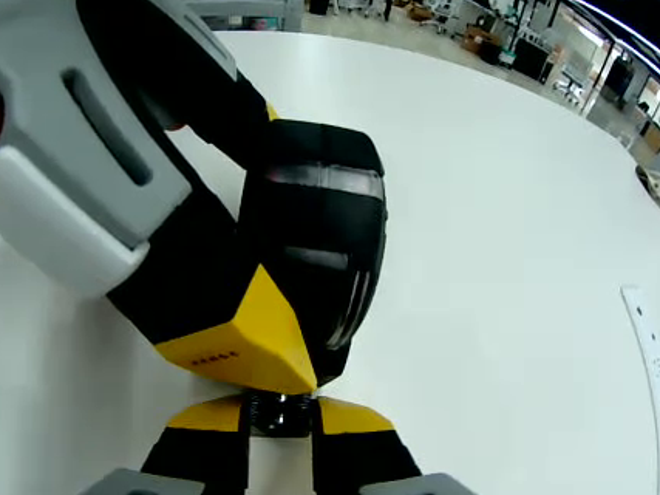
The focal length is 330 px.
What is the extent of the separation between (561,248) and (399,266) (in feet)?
0.565

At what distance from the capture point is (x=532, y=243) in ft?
0.747

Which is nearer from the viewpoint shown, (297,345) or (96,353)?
(297,345)

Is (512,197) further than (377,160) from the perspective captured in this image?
Yes

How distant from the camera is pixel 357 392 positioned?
138 mm

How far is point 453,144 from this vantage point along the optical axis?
11.38 inches

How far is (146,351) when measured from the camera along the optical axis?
0.127 meters

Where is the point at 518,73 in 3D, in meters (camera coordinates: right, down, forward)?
(2.769, -2.395, 3.597)

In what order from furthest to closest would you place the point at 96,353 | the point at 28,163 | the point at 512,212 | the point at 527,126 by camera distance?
the point at 527,126, the point at 512,212, the point at 96,353, the point at 28,163

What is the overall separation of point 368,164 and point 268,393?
88 mm

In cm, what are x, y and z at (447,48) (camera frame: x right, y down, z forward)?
(153.3, -240.0, 331.2)

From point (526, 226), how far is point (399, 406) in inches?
7.42

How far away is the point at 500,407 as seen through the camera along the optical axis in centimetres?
14.3

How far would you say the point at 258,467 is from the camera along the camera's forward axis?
109 mm

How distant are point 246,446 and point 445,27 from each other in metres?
5.274

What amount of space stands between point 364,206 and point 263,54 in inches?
14.05

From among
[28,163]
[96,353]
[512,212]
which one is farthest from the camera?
[512,212]

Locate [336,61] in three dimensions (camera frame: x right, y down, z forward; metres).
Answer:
(0.015, -0.237, 0.371)

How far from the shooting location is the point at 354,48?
41.8 cm

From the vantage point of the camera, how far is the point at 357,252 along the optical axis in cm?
9.0

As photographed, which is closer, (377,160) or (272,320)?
(272,320)

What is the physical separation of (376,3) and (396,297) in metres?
4.764

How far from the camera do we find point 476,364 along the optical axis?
0.515 feet
